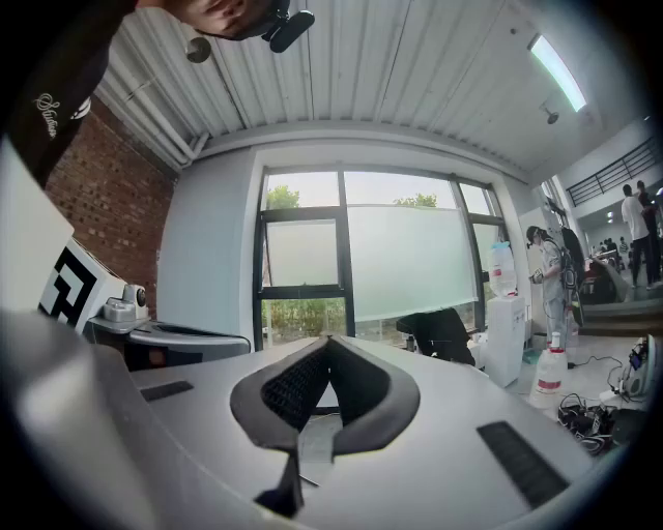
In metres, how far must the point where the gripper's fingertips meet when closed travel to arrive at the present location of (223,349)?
0.09

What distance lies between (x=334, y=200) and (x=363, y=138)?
0.78m

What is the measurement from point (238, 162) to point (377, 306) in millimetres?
2132

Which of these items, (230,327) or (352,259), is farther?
(352,259)

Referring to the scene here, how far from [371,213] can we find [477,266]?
1.47 metres

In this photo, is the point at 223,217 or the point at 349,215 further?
the point at 349,215

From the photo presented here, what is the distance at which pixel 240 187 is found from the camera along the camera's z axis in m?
1.33

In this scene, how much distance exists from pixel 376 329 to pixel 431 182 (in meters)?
2.01

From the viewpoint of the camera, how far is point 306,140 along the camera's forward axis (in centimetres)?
142.7

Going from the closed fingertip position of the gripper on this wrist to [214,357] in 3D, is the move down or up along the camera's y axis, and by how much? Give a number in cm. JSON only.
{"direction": "down", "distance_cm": 2.8}

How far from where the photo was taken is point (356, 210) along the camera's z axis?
1.65 metres

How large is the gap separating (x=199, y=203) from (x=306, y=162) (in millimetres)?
1285

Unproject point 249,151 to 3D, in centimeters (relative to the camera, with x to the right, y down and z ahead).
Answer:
(-92.0, -124.1, 140.6)

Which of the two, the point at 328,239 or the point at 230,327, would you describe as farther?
the point at 328,239

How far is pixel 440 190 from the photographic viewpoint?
5.800 ft

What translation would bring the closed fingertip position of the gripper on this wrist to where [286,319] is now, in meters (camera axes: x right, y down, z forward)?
(-0.452, 0.518, 1.391)

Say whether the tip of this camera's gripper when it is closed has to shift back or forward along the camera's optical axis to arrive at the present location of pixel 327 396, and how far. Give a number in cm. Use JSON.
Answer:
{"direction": "forward", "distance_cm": 91.7}

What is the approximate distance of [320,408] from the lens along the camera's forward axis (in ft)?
3.29

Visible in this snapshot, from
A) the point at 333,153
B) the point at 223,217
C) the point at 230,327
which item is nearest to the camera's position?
the point at 230,327

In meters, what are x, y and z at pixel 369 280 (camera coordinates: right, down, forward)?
(0.373, 0.170, 1.526)

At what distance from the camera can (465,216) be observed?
5.364 feet

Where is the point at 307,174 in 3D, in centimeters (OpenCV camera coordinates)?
(-29.7, -106.8, 172.6)

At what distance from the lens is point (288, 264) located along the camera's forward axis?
1582 mm

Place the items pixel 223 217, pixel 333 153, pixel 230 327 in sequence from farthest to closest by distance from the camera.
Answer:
1. pixel 333 153
2. pixel 223 217
3. pixel 230 327

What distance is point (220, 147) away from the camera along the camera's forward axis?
4.315ft

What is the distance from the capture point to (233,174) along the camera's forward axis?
135.4cm

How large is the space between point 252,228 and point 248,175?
0.55m
